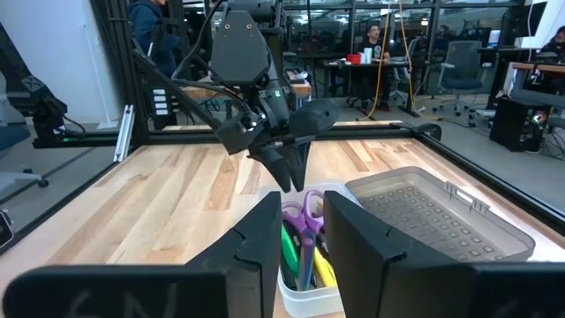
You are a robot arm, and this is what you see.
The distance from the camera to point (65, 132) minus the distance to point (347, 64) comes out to -3.1 m.
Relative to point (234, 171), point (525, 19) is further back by 3.0 m.
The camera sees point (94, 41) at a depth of 3.6 m.
